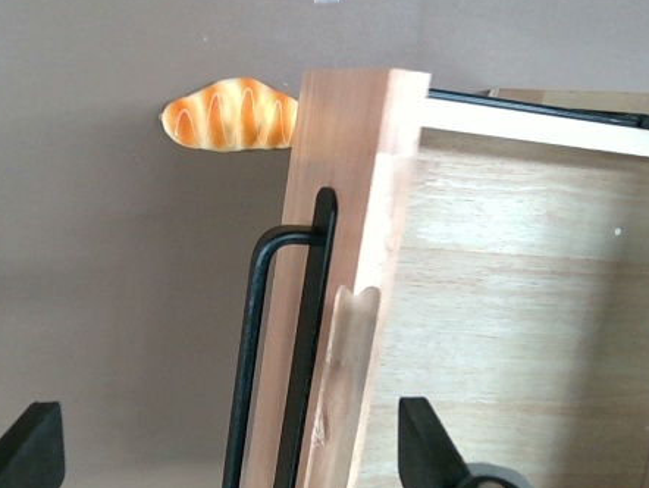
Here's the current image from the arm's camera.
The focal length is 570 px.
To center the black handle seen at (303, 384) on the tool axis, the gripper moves 1.1 in right and 2.0 in down.
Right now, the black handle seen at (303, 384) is 4.5 in from the gripper tips.
